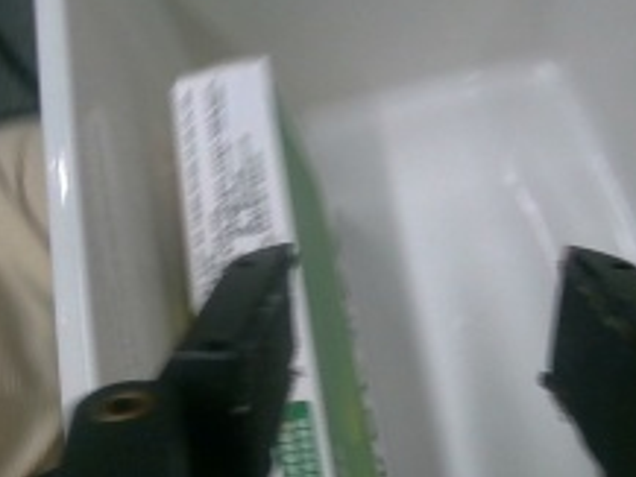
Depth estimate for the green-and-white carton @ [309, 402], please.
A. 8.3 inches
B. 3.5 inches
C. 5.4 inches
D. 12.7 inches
C
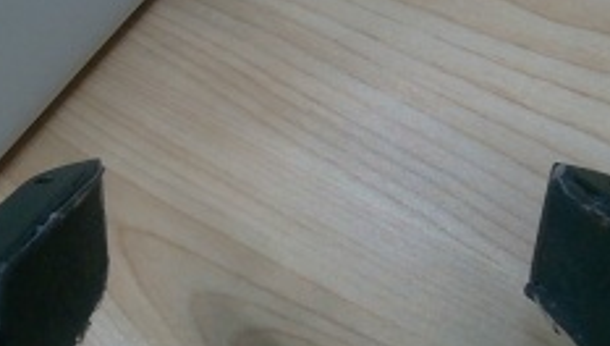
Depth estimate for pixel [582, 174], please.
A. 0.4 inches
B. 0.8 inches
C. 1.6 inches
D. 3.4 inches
D
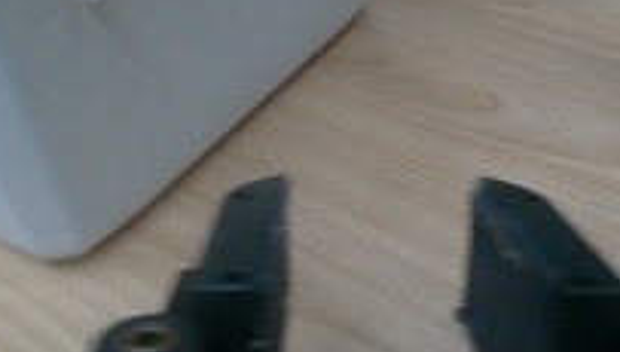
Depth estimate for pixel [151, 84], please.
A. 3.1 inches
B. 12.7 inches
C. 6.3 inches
C
